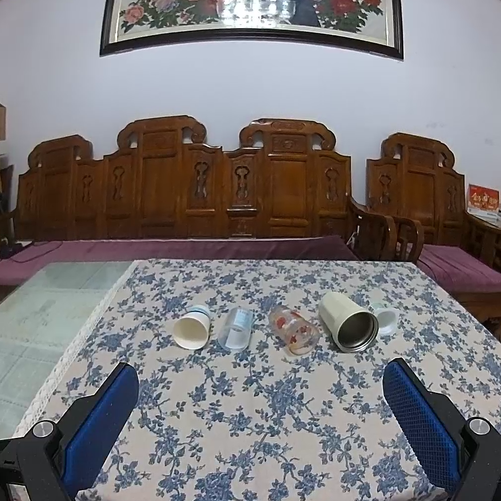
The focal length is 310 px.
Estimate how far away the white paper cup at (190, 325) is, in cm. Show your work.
Real size ≈ 7.2 cm
Opposite edges: (173, 324), (210, 328)
Apparent size = √((210 - 173)² + (328 - 324)²) = 37 px
Distance from the camera = focal length × real size / apparent size = 310 × 7.2 / 37 = 60.3 cm
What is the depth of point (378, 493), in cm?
29.5
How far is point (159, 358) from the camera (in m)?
0.540
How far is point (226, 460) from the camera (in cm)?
35.2
